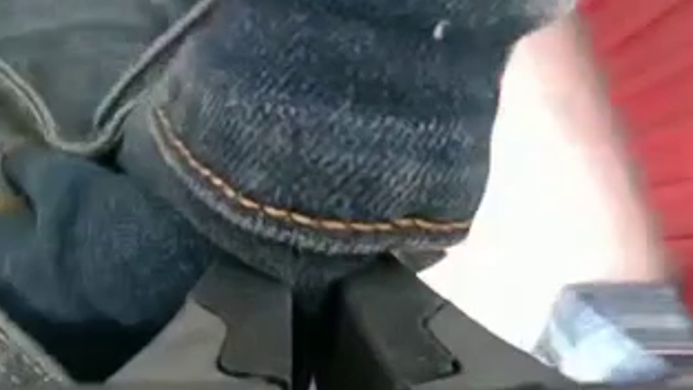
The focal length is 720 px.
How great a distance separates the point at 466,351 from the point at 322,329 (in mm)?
25

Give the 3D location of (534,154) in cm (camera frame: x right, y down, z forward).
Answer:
(11.8, -2.8, 48.7)

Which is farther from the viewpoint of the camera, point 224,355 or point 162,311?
point 162,311

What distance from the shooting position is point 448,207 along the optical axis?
95 mm

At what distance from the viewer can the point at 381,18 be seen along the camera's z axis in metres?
0.084

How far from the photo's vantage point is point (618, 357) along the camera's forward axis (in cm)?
44.0

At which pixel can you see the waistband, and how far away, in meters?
[322,216], 0.087 meters

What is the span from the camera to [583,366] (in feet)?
1.449

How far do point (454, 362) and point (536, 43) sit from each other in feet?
1.518

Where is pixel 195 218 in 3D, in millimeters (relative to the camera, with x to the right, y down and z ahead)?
(-19, 3, 91)

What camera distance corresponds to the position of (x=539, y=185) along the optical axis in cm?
48.4

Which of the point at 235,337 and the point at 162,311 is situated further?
the point at 162,311

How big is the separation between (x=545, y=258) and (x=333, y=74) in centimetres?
41.2

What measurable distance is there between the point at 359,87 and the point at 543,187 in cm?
41.5

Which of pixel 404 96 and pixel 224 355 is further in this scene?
pixel 404 96

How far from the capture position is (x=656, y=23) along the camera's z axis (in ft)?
1.307

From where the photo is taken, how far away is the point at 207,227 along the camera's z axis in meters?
0.090

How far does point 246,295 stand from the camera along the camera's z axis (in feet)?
0.247
